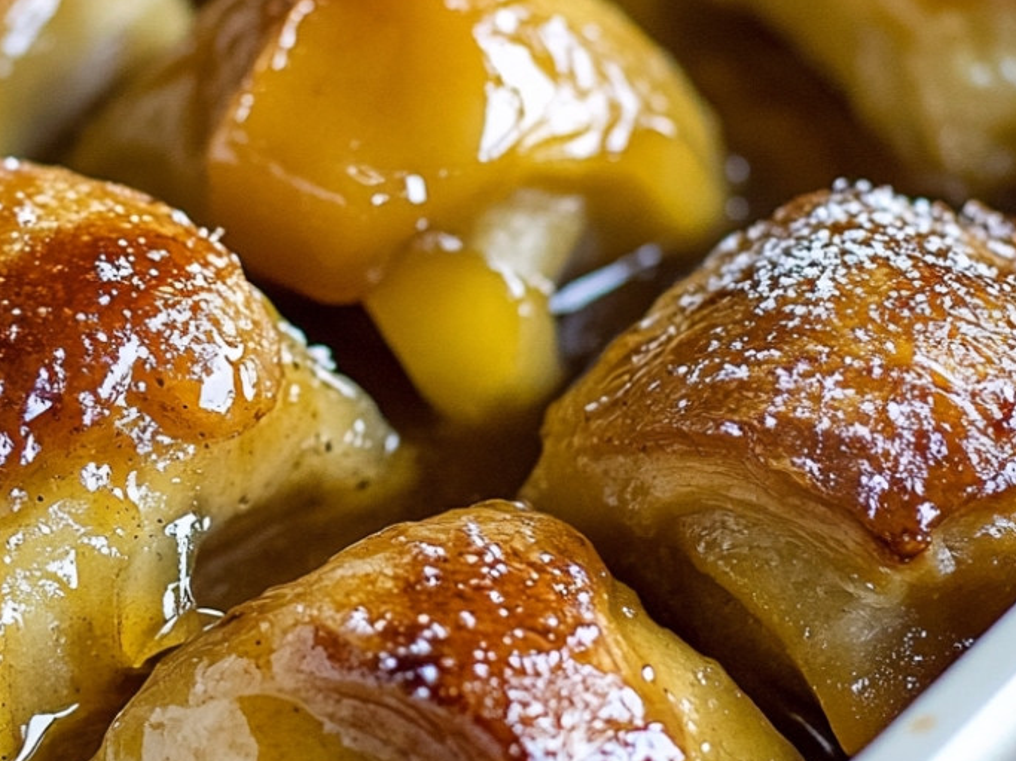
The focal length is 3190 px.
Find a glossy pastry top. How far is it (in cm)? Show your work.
Position in the image: (412, 107)
Edge pixels: (109, 107), (711, 116)
Span in pixels = √((711 - 109)² + (116 - 107)²) = 602 px
Real span ≈ 7.9 cm
Depth = focal length × real span / span in pixels = 3190 × 7.9 / 602 = 41.9 cm
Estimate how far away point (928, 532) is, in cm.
35.3
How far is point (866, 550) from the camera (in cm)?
35.5
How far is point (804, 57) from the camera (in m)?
0.487
